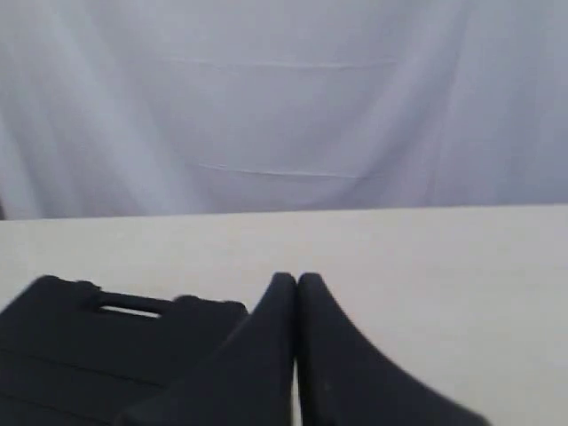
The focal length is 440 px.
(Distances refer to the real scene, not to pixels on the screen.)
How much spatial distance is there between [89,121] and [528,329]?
1.02 meters

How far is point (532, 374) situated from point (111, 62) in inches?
39.13

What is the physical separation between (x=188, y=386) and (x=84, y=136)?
46.13 inches

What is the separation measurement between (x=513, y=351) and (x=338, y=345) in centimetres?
43.9

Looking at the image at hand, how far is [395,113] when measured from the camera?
1016 millimetres

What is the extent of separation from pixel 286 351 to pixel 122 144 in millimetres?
1130

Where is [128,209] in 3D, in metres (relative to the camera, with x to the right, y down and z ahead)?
(-0.428, 0.041, 1.211)

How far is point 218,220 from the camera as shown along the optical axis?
73.1 centimetres

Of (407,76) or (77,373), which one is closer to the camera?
(77,373)

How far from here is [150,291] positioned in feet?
1.92

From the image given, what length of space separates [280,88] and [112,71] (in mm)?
395

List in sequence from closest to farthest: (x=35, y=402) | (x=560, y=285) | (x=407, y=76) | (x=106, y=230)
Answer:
(x=35, y=402) → (x=560, y=285) → (x=106, y=230) → (x=407, y=76)

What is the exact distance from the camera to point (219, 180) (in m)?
1.15

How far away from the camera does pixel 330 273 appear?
57.4 cm

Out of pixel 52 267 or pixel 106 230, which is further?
pixel 106 230

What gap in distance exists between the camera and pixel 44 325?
0.50 m

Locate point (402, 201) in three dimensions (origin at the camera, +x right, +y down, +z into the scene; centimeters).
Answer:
(30.5, 1.7, 112.0)

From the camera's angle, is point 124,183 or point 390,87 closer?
point 390,87

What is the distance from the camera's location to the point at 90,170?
1.16m

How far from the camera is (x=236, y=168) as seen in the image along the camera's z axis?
1133mm

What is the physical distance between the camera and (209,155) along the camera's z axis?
112.0 cm

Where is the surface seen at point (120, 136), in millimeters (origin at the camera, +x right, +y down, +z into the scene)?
(-411, -149, 1107)

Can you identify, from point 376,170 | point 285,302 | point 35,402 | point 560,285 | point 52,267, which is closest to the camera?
point 285,302
